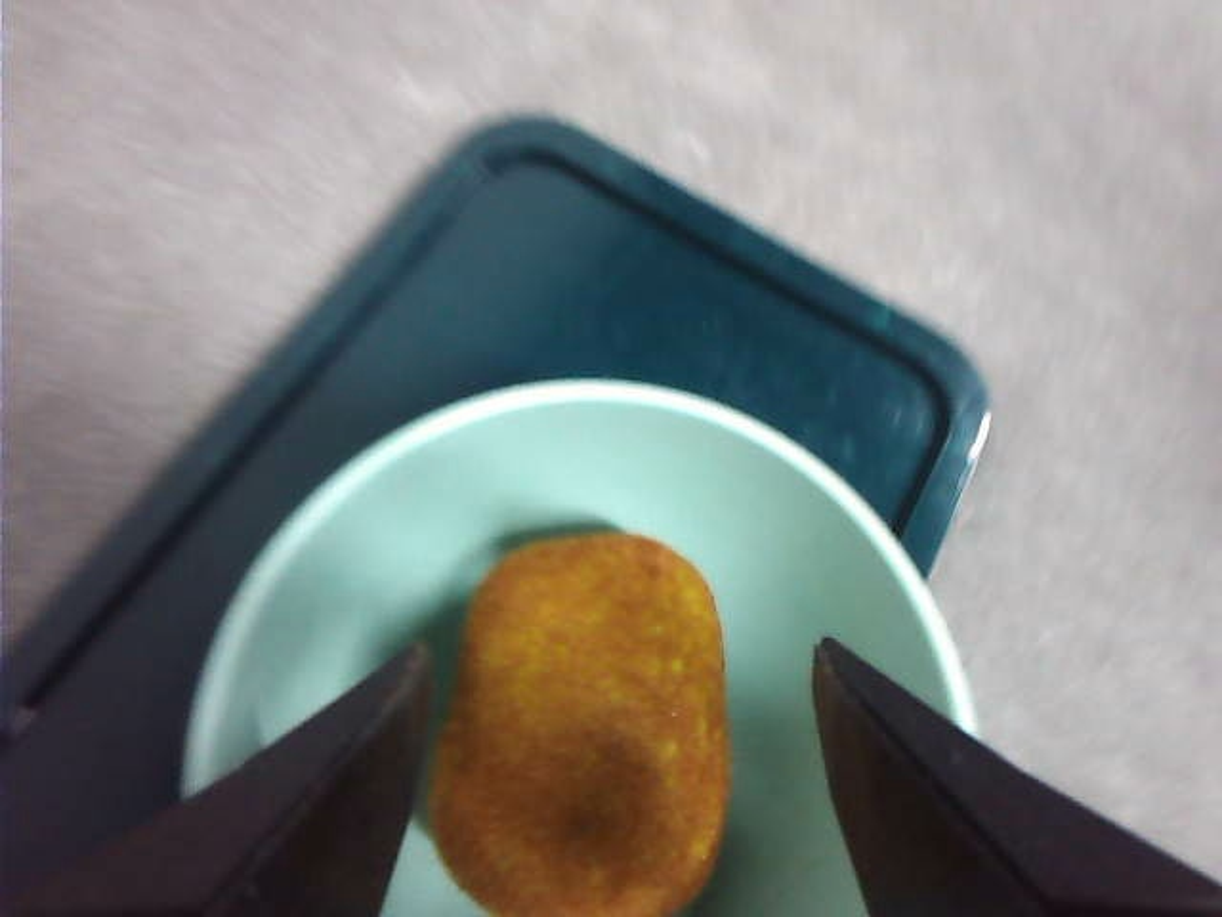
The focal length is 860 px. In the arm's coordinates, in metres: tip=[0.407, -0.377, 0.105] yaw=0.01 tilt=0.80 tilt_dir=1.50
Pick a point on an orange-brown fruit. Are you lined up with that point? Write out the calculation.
Orange-brown fruit: at (585, 719)
Spot straight below the gripper: (620, 701)
Offset right in the image ≈ -0.006 m
Offset up in the image ≈ -0.003 m
Image right, in the arm's axes = (cos(yaw), sin(yaw)) = (cos(0.01), sin(0.01)) = (1.000, 0.010)
Image up, in the arm's axes = (-sin(yaw), cos(yaw)) = (-0.010, 1.000)
Move = offset right * image right + offset up * image up = -0.006 * (1.000, 0.010) + (-0.003) * (-0.010, 1.000) = (-0.006, -0.003) m
New position = tip + move = (0.407, -0.377) + (-0.006, -0.003) = (0.401, -0.380) m
Length of the move = sqrt((-0.006)^2 + (-0.003)^2) = 0.007 m
Lined up (within 0.02 m)? 0.007 < 0.02, so yes
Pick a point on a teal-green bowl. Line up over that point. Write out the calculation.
Teal-green bowl: at (380, 556)
Spot straight below the gripper: (620, 701)
Offset right in the image ≈ -0.046 m
Offset up in the image ≈ 0.029 m
Image right, in the arm's axes = (cos(yaw), sin(yaw)) = (cos(0.01), sin(0.01)) = (1.000, 0.010)
Image up, in the arm's axes = (-sin(yaw), cos(yaw)) = (-0.010, 1.000)
Move = offset right * image right + offset up * image up = -0.046 * (1.000, 0.010) + 0.029 * (-0.010, 1.000) = (-0.046, 0.029) m
New position = tip + move = (0.407, -0.377) + (-0.046, 0.029) = (0.361, -0.348) m
Length of the move = sqrt((-0.046)^2 + 0.029^2) = 0.054 m
Already lined up (within 0.02 m)? 0.054 >= 0.02, so no
